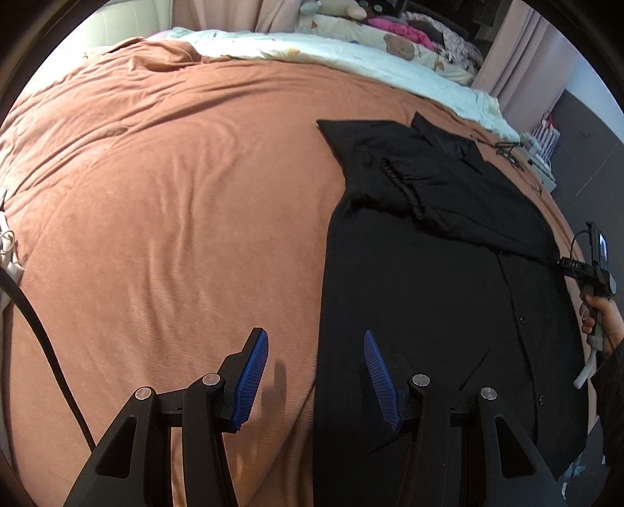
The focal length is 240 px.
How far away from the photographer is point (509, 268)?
0.870 feet

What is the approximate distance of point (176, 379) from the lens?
140mm

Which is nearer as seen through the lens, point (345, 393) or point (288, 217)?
point (345, 393)

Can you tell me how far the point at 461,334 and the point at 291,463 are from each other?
0.188m

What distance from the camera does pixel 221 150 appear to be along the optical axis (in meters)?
0.273

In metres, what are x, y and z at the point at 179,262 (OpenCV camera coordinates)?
(-0.116, -0.007, 0.187)

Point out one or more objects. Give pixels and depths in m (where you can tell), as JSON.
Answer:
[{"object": "rust-brown bedspread", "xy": [176, 203], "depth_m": 0.217}, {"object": "pale quilt", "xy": [351, 62]}, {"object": "black button-up shirt", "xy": [437, 273], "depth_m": 0.226}]

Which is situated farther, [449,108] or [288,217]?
[449,108]

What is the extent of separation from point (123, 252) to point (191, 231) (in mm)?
75

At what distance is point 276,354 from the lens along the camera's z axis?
167 millimetres

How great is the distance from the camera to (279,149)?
0.961ft

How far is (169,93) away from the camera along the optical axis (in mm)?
355

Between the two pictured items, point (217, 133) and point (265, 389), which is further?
point (217, 133)

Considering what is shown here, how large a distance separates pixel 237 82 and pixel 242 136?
0.266 metres

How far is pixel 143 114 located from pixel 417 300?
542 mm

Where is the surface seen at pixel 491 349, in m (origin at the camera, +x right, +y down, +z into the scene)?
(0.189, 0.084, 0.195)

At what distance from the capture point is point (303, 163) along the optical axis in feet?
0.938

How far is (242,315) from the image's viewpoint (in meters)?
0.177
